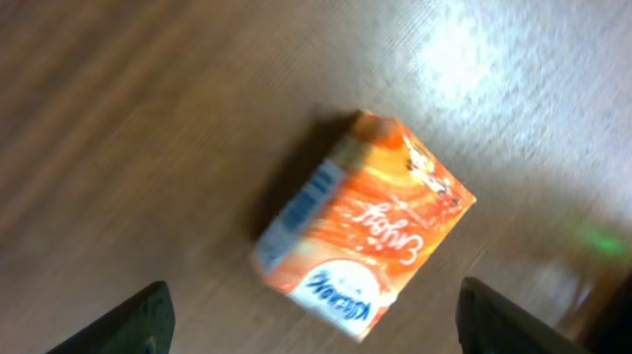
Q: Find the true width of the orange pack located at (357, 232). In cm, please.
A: 7.2 cm
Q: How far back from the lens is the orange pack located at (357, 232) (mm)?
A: 135 mm
